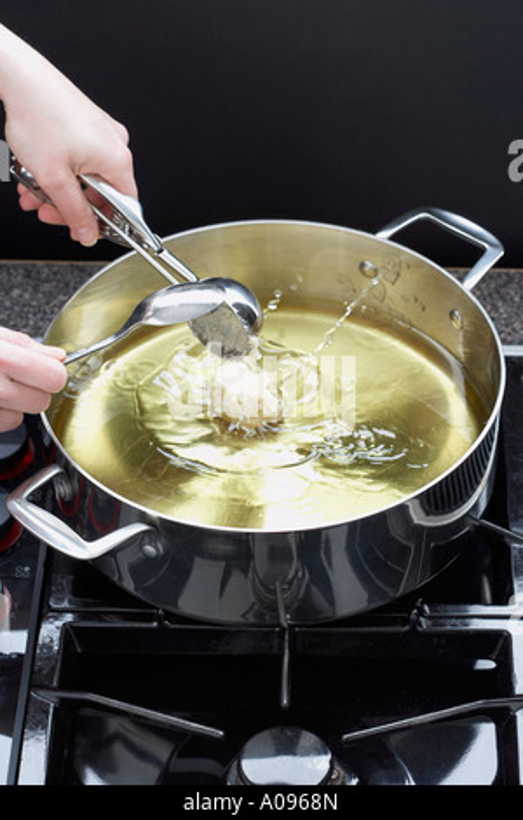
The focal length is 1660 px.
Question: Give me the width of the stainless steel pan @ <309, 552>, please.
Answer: About 0.299 metres

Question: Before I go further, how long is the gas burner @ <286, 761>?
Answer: About 0.076 metres

